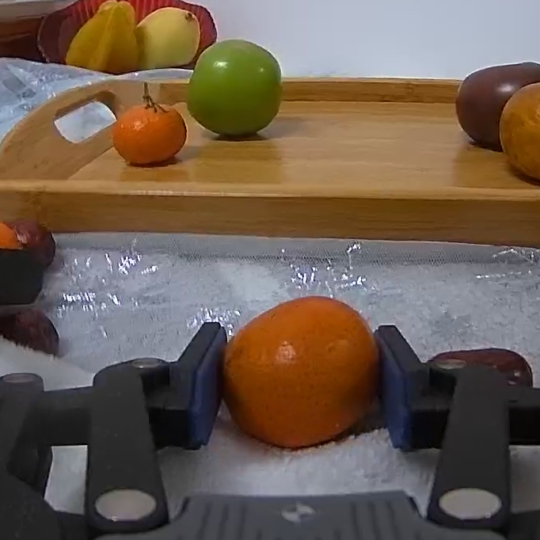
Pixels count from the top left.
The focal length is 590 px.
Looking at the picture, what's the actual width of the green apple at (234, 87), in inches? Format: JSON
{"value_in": 2.2}
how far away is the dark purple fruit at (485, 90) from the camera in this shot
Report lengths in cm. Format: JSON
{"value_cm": 31.5}
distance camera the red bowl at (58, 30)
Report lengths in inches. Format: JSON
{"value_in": 26.3}
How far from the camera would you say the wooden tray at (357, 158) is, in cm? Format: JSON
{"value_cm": 31.4}
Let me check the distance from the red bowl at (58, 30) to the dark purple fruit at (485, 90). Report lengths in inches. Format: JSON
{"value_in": 21.9}
